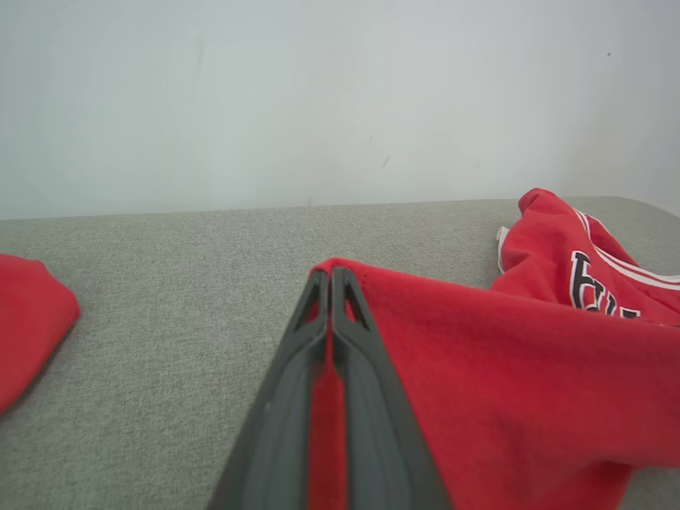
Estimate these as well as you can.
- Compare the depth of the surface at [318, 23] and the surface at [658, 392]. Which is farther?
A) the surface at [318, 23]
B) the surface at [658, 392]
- A
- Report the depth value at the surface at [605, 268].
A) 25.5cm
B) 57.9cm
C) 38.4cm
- A
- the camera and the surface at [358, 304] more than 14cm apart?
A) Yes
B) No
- B
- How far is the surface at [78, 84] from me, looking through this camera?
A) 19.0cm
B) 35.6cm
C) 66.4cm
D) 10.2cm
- B
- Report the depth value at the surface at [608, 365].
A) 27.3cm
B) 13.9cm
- B
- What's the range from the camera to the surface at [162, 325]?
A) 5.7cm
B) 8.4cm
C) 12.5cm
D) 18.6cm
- D
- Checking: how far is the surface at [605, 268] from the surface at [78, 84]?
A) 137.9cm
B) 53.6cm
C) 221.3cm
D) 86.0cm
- B
